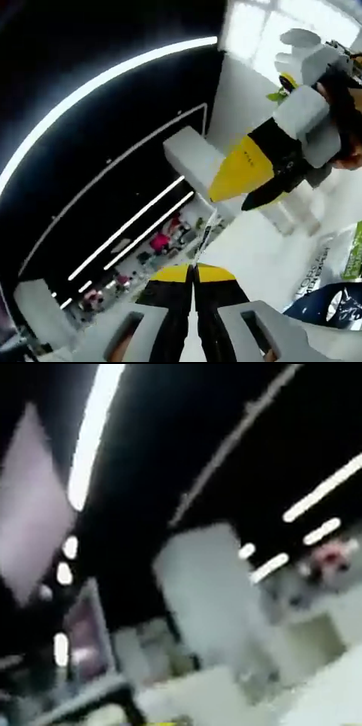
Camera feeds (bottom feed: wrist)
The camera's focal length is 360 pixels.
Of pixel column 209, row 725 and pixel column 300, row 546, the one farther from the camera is pixel column 300, row 546.
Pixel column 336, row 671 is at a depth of 0.67 m.
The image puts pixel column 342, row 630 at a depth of 2.75 m.
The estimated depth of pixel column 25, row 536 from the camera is 0.96 m.
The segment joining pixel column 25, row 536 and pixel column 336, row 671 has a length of 0.87 m.
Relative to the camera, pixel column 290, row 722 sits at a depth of 0.50 m.
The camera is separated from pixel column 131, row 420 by 2.94 m.
